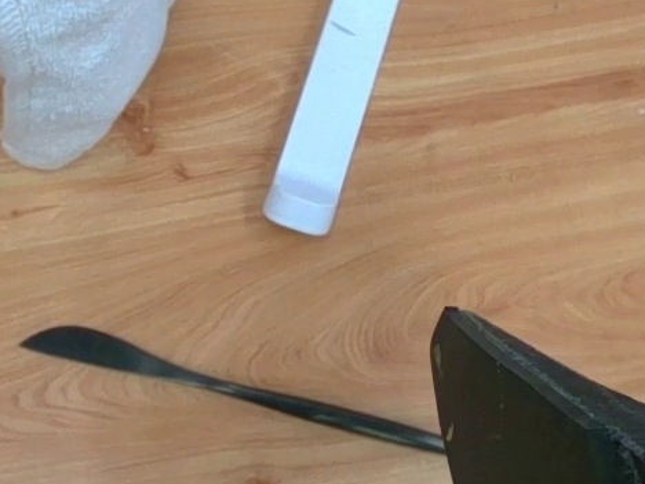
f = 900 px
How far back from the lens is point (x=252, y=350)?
It's 15.1 in away.
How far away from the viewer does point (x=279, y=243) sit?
It's 15.7 in away.
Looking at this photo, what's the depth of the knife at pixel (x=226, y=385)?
Depth: 14.8 in.
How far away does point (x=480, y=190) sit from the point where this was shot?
Depth: 16.5 in.
